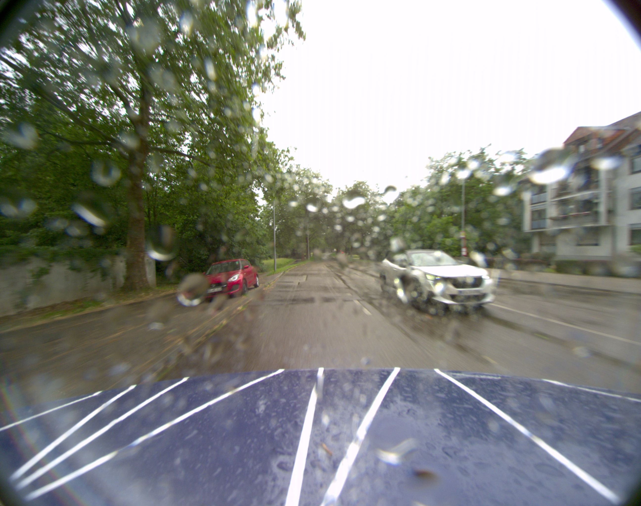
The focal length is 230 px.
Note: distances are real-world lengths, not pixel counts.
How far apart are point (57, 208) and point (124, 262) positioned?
957 cm

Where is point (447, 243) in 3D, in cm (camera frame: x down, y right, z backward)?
(-124, 1331, -2382)

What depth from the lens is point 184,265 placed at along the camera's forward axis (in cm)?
2084

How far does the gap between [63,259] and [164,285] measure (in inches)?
343

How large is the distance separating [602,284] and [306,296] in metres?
12.6

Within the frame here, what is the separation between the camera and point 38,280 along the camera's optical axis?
780 centimetres

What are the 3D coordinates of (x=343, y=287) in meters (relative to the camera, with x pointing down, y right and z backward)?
(1.44, 0.96, -9.98)

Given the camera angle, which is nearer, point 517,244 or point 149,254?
point 149,254

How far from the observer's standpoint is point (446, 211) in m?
32.6

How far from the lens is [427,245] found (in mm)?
30740

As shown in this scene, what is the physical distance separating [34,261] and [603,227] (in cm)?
3521

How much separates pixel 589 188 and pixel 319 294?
82.6 ft

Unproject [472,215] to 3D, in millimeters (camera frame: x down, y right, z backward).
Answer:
(-5560, 21149, -31460)

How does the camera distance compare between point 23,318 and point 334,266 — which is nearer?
point 23,318

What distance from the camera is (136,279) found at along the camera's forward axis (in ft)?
33.6

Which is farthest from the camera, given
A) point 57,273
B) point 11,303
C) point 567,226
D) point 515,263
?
point 567,226

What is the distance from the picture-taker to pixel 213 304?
8210 mm

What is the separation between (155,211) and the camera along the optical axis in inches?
741

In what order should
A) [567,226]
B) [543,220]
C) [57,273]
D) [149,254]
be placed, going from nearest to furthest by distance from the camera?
[57,273] → [149,254] → [567,226] → [543,220]

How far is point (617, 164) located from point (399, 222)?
64.2 ft

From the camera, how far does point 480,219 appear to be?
30267 mm

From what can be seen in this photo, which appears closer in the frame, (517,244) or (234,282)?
(234,282)

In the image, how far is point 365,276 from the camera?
14037 millimetres
